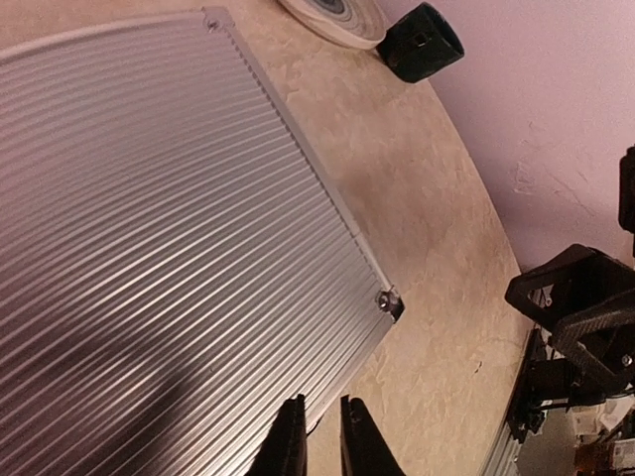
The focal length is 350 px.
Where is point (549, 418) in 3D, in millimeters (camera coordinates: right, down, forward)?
(424, 331, 487)

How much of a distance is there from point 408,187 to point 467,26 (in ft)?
1.18

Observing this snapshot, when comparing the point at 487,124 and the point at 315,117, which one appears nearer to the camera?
the point at 315,117

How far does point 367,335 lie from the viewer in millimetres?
167

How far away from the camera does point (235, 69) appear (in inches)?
6.36

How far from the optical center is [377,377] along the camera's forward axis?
25.1cm

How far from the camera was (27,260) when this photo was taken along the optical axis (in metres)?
0.08

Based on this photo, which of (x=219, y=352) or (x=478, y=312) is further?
(x=478, y=312)

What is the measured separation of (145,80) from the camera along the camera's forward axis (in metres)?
0.13

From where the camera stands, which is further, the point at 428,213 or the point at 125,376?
the point at 428,213

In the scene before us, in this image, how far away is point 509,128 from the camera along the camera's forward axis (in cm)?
51.1

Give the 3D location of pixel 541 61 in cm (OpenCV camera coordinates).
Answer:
(35.1, -27.8, 42.6)

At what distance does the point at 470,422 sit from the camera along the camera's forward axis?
31.8cm

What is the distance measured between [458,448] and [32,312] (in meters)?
0.37

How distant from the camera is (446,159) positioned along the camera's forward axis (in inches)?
17.21

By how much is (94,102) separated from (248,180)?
0.07 metres

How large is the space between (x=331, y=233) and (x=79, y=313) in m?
0.12
